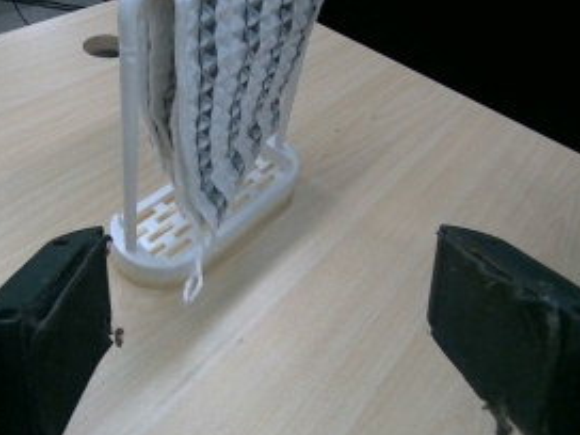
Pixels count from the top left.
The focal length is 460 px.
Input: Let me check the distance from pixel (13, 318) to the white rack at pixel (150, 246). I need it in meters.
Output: Around 0.25 meters
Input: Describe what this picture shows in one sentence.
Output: A patterned cloth hangs on a white rack standing on a light wooden tabletop, with two dark gripper fingers at the lower edges of the view.
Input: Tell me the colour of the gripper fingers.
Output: The gripper fingers are black.
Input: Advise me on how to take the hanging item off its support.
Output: Pinch the fabric gently and lift it upwards slowly so the rack does not tip over.
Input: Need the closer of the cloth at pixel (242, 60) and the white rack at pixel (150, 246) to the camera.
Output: The cloth
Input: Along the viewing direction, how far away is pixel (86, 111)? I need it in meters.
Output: Around 0.39 meters
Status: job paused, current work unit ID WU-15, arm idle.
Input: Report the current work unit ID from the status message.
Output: The current work unit ID is WU-15.
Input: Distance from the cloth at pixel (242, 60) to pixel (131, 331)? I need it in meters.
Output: Around 0.17 meters
